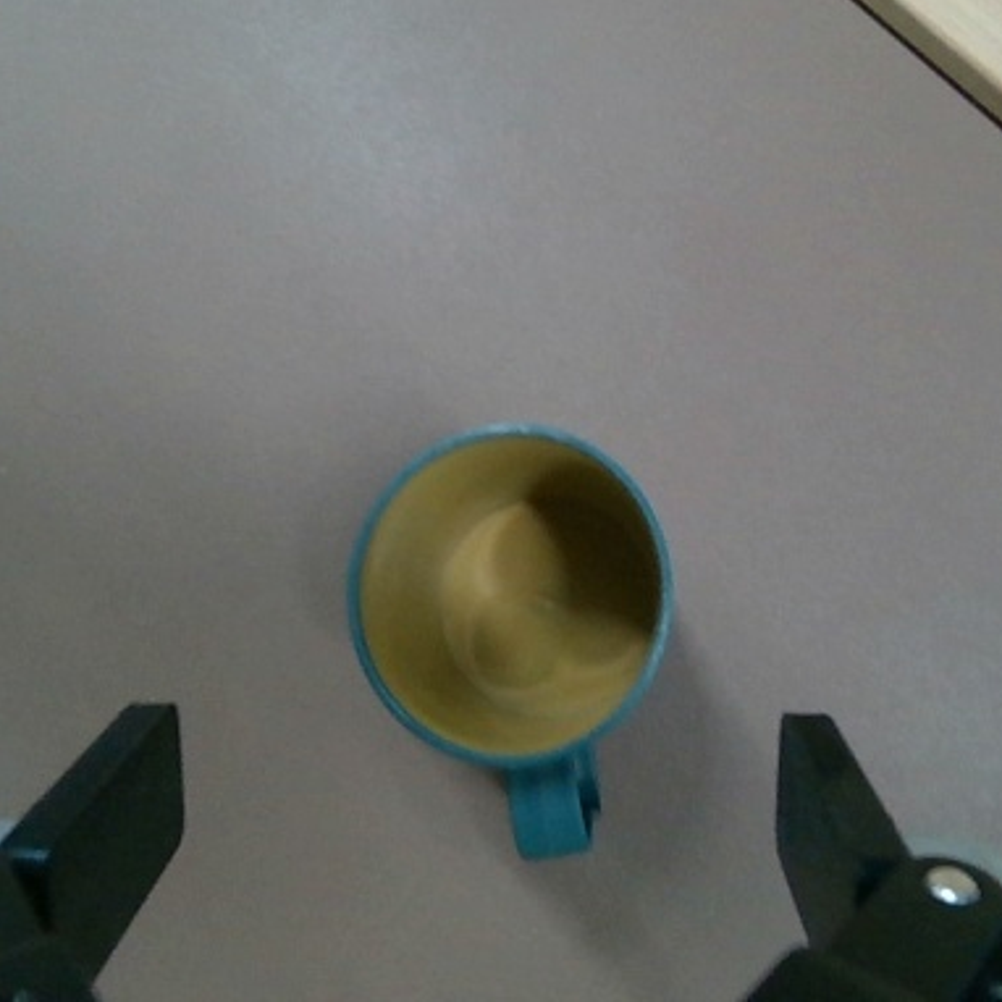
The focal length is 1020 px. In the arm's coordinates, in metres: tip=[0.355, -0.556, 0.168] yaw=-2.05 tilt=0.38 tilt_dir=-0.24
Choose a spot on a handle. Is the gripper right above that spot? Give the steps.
Handle: pixel (552, 798)
Spot straight below the gripper: (537, 737)
Error right in the picture ≈ 0.002 m
Error up in the picture ≈ -0.015 m
Picture right, in the arm's axes = (cos(yaw), sin(yaw)) = (cos(-2.05), sin(-2.05)) = (-0.461, -0.887)
Picture up, in the arm's axes = (-sin(yaw), cos(yaw)) = (0.887, -0.461)
Move = error right · picture right + error up · picture up = 0.002 · (-0.461, -0.887) + (-0.015) · (0.887, -0.461) = (-0.014, 0.005) m
Goal = tip + move = (0.355, -0.556) + (-0.014, 0.005) = (0.341, -0.551) m
Distance to move = √((-0.014)² + 0.005²) = 0.015 m
Lined up (within 0.02 m)? 0.015 < 0.02, so yes
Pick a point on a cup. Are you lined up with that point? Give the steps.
Cup: pixel (512, 570)
Spot straight below the gripper: (537, 737)
Error right in the picture ≈ -0.019 m
Error up in the picture ≈ 0.049 m
Picture right, in the arm's axes = (cos(yaw), sin(yaw)) = (cos(-2.05), sin(-2.05)) = (-0.461, -0.887)
Picture up, in the arm's axes = (-sin(yaw), cos(yaw)) = (0.887, -0.461)
Move = error right · picture right + error up · picture up = -0.019 · (-0.461, -0.887) + 0.049 · (0.887, -0.461) = (0.052, -0.006) m
Goal = tip + move = (0.355, -0.556) + (0.052, -0.006) = (0.407, -0.562) m
Distance to move = √(0.052² + (-0.006)²) = 0.052 m
Lined up (within 0.02 m)? 0.052 ≥ 0.02, so no
